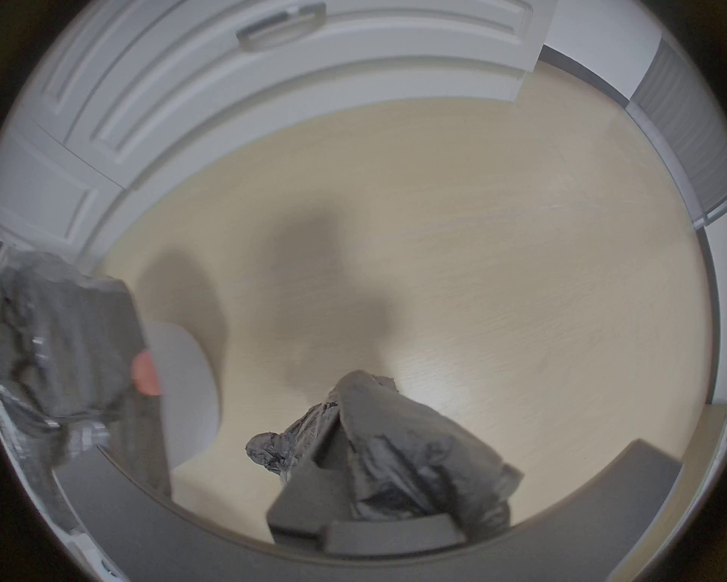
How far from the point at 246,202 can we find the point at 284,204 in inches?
2.54

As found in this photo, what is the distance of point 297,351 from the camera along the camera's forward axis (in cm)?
18.7

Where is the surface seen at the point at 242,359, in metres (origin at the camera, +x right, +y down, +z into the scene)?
(-0.135, 0.075, 0.191)

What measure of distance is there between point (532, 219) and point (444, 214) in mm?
121

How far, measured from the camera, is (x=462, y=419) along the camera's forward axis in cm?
15.8

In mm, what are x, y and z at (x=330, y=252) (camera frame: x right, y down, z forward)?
(-34, -41, 202)

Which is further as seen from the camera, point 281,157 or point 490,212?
point 281,157

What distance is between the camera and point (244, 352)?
19.2 cm

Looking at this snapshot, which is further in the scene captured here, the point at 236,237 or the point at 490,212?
the point at 236,237

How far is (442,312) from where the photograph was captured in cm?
18.0

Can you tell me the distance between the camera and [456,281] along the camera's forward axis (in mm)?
184

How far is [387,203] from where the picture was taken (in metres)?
0.207

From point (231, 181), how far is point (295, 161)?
111mm

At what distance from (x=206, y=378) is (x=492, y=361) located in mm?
315

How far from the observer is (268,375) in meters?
0.185

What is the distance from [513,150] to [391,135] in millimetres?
188

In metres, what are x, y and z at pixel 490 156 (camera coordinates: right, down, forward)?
(0.176, -0.188, 0.211)

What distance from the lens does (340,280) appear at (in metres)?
0.195

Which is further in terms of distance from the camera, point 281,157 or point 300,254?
point 281,157

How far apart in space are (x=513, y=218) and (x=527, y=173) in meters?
0.097

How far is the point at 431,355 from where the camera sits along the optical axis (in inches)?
6.84
